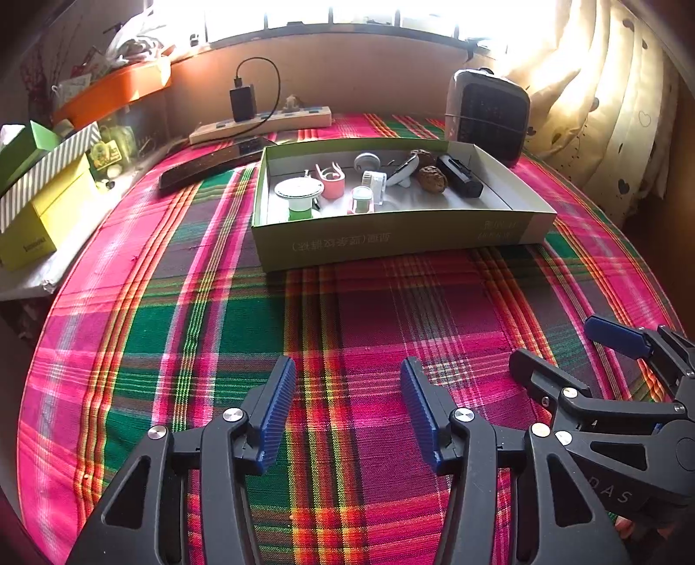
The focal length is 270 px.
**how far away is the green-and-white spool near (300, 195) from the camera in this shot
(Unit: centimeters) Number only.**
16.6

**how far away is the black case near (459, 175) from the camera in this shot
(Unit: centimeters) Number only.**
22.8

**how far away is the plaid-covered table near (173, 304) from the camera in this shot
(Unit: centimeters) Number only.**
15.0

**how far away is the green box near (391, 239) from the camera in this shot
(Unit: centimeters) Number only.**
16.4

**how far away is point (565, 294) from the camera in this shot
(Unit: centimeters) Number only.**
16.0

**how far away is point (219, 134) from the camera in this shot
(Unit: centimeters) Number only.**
36.2

